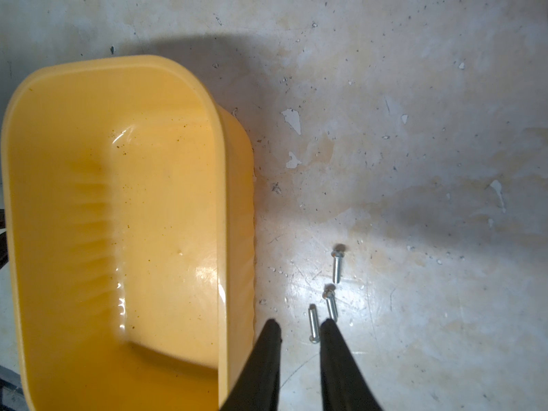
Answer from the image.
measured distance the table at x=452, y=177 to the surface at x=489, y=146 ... 2.7 cm.
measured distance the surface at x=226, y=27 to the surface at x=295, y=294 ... 20.0 cm.
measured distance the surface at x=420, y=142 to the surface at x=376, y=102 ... 3.8 cm.
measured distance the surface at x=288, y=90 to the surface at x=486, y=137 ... 13.2 cm.
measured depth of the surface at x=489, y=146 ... 13.5 cm.
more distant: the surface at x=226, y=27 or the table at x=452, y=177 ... The surface at x=226, y=27.
